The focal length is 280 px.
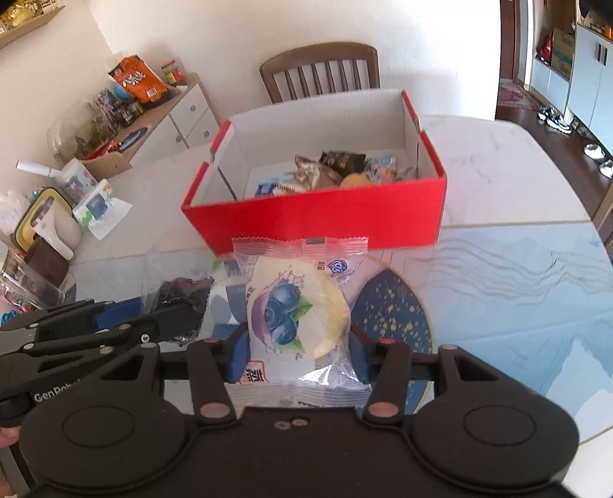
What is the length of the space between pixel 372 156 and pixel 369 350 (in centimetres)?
40.4

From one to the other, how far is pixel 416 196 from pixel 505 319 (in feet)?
0.55

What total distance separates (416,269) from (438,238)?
54 mm

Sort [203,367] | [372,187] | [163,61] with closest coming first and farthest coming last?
[203,367]
[372,187]
[163,61]

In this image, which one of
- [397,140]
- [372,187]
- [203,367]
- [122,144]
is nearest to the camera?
[203,367]

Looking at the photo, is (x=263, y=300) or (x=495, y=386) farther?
(x=263, y=300)

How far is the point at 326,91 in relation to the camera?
3.390 ft

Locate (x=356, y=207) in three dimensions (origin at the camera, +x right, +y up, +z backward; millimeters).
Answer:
(55, 54, -273)

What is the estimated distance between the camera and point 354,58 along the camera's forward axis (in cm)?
85.8

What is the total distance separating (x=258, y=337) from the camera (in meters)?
0.13

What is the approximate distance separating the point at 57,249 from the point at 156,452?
0.68m

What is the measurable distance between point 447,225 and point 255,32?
1.05 metres

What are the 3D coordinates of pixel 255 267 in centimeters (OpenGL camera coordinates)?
(-2.3, -0.3, -14.8)

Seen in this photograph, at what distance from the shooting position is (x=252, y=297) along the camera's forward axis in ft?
0.45

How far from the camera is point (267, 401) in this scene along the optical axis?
26.2 centimetres

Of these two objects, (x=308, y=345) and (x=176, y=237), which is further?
(x=176, y=237)

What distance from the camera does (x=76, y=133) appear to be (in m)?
0.69

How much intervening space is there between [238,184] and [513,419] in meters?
0.45

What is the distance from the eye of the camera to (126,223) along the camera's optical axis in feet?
1.71

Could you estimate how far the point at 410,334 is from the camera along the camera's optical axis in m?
0.27

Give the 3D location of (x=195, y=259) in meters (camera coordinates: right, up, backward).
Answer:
(-0.155, 0.003, -0.404)

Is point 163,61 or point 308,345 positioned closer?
point 308,345

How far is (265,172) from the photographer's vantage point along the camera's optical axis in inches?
18.84
